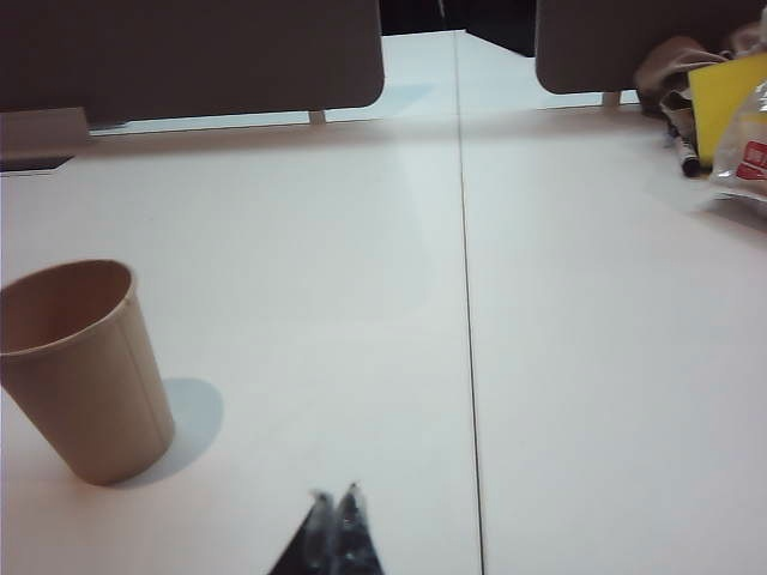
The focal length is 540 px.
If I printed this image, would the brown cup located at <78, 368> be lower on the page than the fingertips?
No.
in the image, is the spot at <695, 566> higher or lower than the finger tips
In the image, the spot at <695, 566> appears lower than the finger tips.
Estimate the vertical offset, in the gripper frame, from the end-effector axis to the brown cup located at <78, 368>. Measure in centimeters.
In the tool frame, the vertical correction needed to align with the brown cup located at <78, 368> is 7 cm down.
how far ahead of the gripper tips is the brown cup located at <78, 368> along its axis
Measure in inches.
Roughly 4 in.
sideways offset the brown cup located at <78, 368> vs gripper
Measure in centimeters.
Roughly 12 cm left for the brown cup located at <78, 368>.
